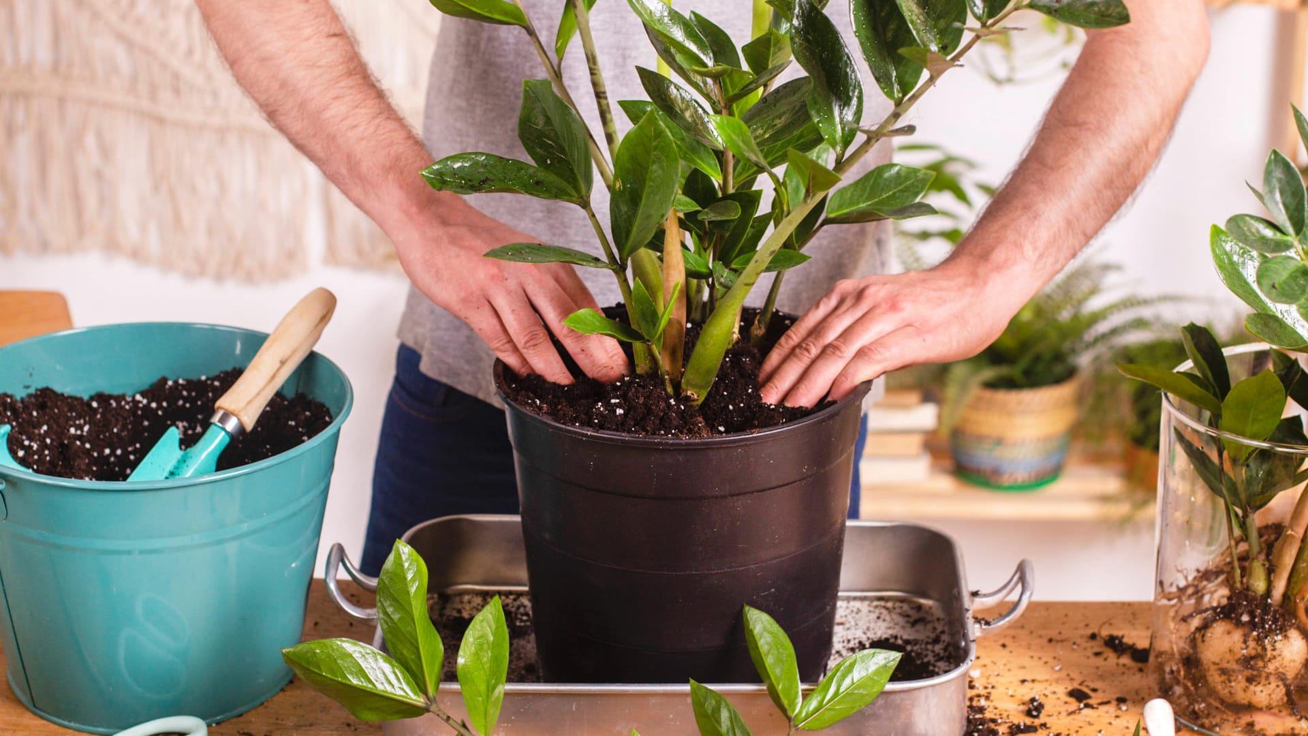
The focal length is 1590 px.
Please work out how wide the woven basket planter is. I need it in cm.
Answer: 18.8
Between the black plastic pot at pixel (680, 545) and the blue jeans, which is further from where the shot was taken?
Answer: blue jeans
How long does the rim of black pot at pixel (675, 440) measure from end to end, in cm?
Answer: 21.0
